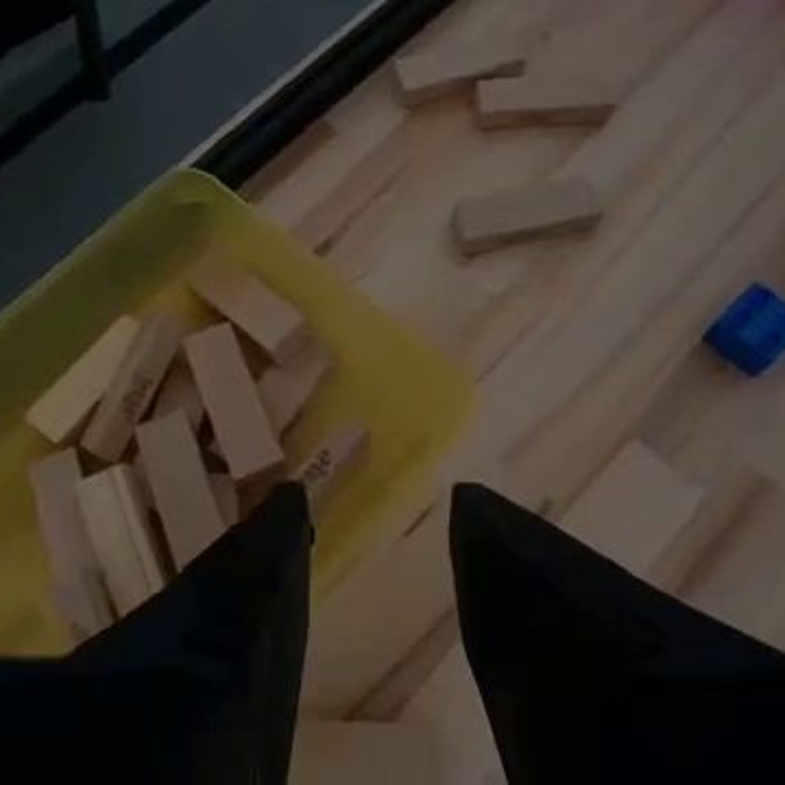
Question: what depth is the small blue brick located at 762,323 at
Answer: approx. 338 mm

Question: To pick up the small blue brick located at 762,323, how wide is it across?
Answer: approx. 38 mm

